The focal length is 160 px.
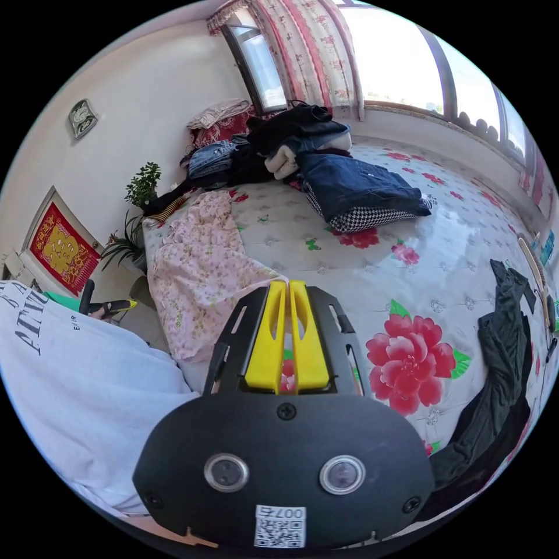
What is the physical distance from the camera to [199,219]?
776 millimetres

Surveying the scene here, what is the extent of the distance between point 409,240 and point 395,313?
0.887ft

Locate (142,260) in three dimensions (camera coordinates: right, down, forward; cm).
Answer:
(-158.6, -27.6, 147.4)

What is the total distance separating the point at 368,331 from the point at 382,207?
335mm

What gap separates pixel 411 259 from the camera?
0.372 metres

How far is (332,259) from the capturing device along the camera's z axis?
43.3cm

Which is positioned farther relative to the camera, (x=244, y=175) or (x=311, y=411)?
(x=244, y=175)

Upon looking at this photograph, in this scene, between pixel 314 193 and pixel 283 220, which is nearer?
pixel 314 193

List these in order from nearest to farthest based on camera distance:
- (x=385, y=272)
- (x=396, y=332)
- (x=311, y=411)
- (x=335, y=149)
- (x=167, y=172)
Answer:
1. (x=311, y=411)
2. (x=396, y=332)
3. (x=385, y=272)
4. (x=335, y=149)
5. (x=167, y=172)

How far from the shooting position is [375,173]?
445 mm

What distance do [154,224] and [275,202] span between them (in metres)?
1.028

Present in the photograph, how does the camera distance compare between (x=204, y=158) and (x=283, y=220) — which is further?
(x=204, y=158)

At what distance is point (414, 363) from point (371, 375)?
10.1 cm

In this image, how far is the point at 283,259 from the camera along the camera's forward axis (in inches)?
18.61

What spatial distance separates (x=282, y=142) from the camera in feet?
1.671

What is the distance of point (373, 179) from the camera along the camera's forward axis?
371mm

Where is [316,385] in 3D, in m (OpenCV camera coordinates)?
(0.015, 0.041, 0.058)

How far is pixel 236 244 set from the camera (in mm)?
557

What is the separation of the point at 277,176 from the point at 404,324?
84.8cm

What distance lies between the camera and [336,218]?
18.00 inches

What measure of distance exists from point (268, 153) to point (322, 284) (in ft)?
2.135

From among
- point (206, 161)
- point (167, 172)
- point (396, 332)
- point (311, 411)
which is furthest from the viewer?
point (167, 172)

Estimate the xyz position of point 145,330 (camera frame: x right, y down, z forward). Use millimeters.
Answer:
(-1636, 554, 1525)
